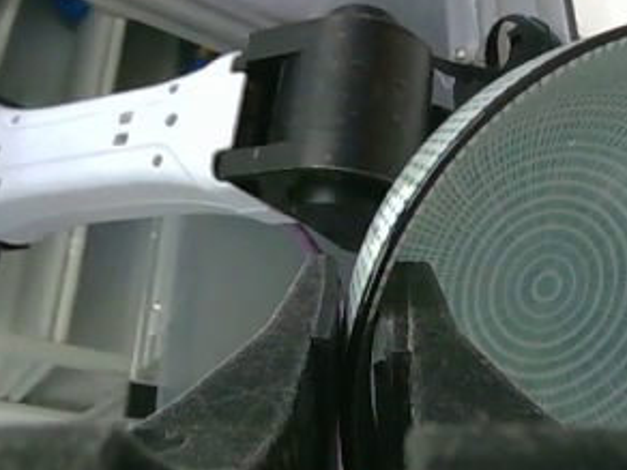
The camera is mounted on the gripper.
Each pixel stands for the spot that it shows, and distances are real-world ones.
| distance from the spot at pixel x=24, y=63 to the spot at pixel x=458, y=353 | 231.2 cm |
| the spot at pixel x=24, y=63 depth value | 223.4 cm |
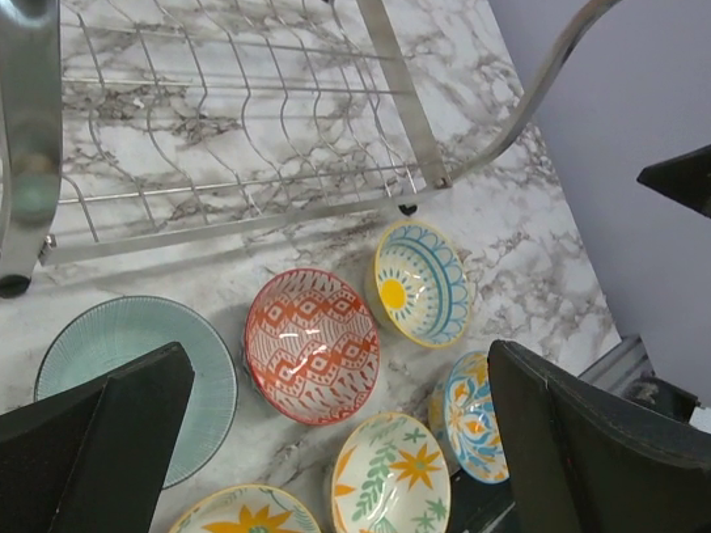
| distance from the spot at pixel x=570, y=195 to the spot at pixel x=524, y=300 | 28.3 cm |
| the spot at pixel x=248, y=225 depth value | 37.3 cm |
